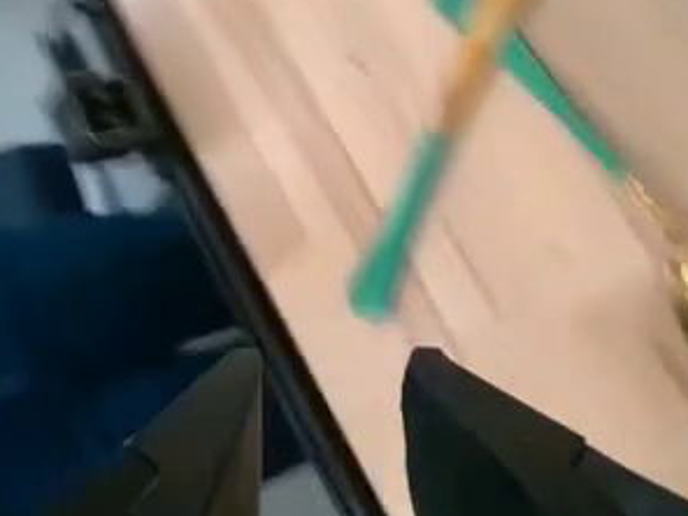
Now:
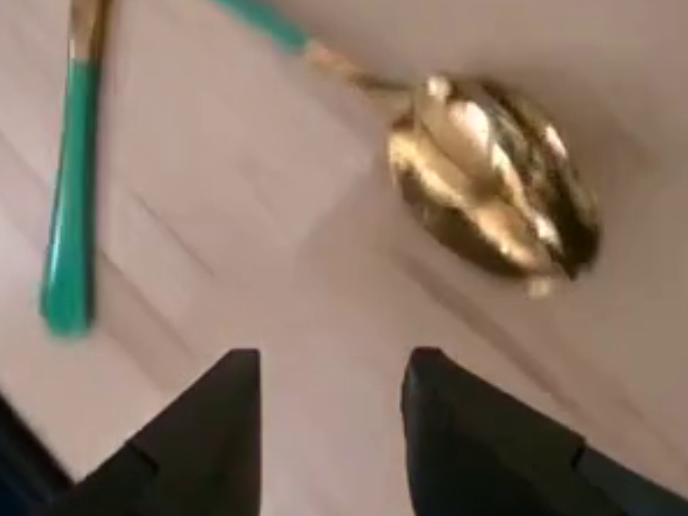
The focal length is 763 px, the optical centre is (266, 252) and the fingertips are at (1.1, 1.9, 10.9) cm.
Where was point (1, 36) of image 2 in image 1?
[372, 90]
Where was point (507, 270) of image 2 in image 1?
out of view
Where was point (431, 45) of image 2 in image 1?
out of view
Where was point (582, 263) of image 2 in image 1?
out of view
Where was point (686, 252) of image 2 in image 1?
out of view
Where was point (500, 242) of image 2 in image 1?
out of view
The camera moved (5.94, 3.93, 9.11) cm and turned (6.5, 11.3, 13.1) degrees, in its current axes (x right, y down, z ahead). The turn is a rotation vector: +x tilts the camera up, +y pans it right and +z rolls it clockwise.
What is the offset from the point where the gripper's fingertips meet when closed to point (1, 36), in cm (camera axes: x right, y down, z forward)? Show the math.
In image 1: (372, 90)
Lens distortion: small
Corrected for the turn = (372, 90) rotated by (-6.5, -11.3, -13.1) degrees = (193, 176)
Shift in x = 193 - 1 = 192 px
Pixels from centre = 193 - 266 = -73 px
Depth = (focal length * move right - pixels from centre * move ahead) / shift = (763 * 5.94 - (-73) * 9.11) / 192 = (4532.22 - (-665.03)) / 192 = 5197.25 / 192 = 27.1 cm
Right of the camera = (x - centre x) * depth / focal length = (1 - 266) * 27.1 / 763 = -9.4 cm
Down from the camera = (y - centre y) * depth / focal length = (36 - 252) * 27.1 / 763 = -7.7 cm
Offset = (right, down, depth) - fingertips = (-9.4, -7.7, 27.1) - (1.1, 1.9, 10.9) = (-10.5, -9.6, 16.2) cm
Between the fingers? no
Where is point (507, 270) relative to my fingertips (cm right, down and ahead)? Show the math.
In image 1: out of view, so can't triangulate
Depth ~ 17.6 cm
Right of the camera = (x - centre x) * depth / focal length = (507 - 266) * 17.6 / 763 = 5.6 cm
Down from the camera = (y - centre y) * depth / focal length = (270 - 252) * 17.6 / 763 = 0.4 cm
Offset = (right, down, depth) - fingertips = (5.6, 0.4, 17.6) - (1.1, 1.9, 10.9) = (4.5, -1.5, 6.7) cm
Between the fingers? no
